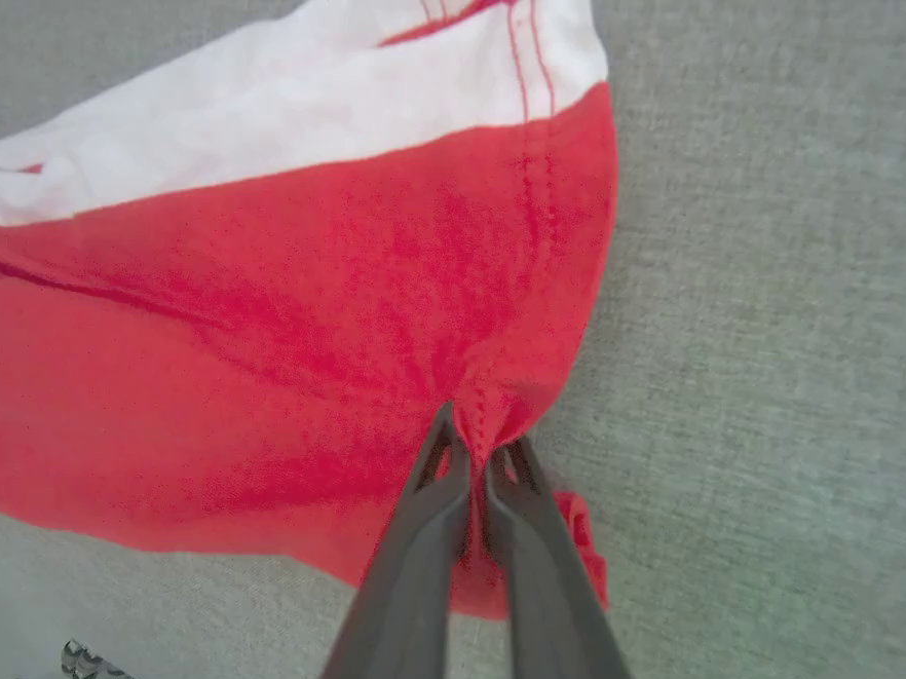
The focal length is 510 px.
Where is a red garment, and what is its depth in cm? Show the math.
Position in the image: (261, 349)
Edges: (208, 44), (208, 552)
Size in the image = 552 - 44 = 508 px
Physical size ≈ 13.9 cm
Depth = focal length * physical size / size in the image = 510 * 13.9 / 508 = 14.0 cm
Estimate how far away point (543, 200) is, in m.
0.10
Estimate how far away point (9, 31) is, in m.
0.17
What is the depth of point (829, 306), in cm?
8.7
